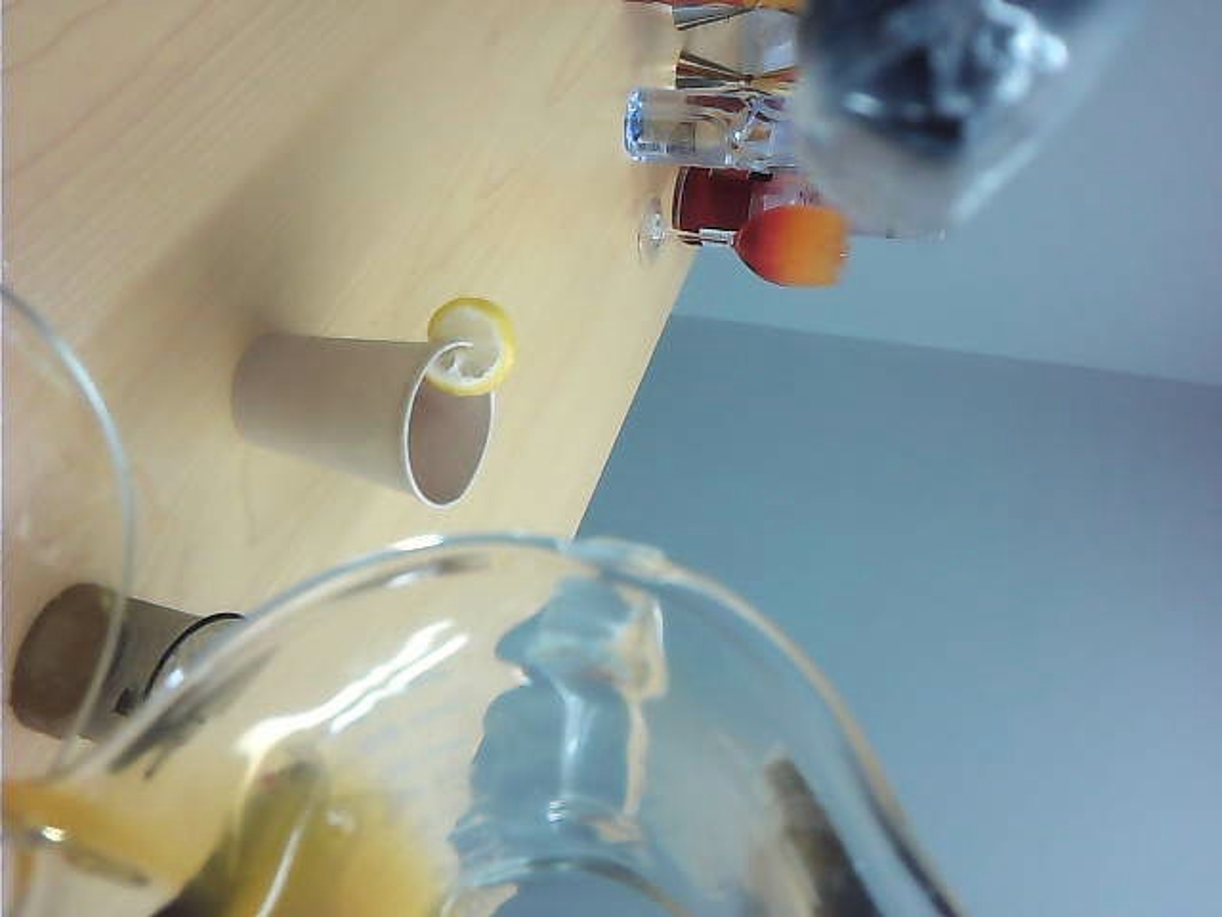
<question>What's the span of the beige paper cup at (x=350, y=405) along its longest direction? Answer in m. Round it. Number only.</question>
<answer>0.11</answer>
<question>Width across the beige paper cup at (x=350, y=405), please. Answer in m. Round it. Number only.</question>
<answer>0.06</answer>
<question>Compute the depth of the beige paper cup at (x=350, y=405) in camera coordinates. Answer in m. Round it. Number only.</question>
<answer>0.35</answer>
